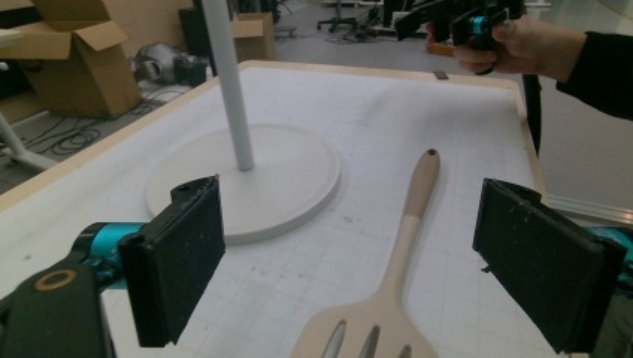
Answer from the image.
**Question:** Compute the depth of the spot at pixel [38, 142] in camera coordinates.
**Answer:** 177.7 centimeters, roughly.

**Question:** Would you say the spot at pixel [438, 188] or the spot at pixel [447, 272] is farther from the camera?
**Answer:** Probably the spot at pixel [438, 188].

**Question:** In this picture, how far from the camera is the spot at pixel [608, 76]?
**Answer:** Depth: 37.7 centimeters.

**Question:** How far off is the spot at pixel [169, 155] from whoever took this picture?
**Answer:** 38.1 centimeters.

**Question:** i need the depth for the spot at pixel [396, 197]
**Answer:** Roughly 32.0 centimeters from the viewpoint.

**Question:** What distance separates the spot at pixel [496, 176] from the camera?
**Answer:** About 34.0 centimeters.

